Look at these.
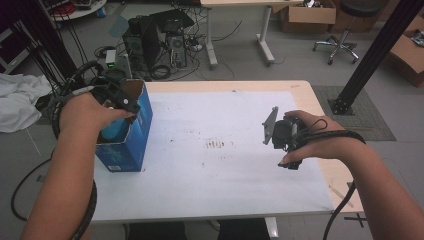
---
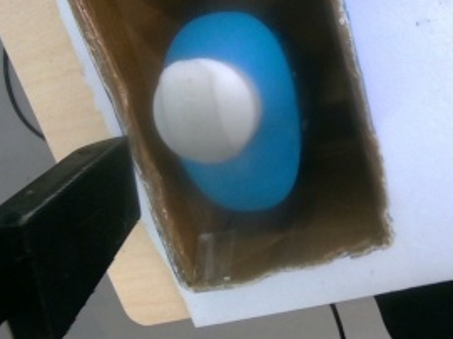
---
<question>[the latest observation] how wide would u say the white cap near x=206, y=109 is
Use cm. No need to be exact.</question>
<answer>3 cm</answer>
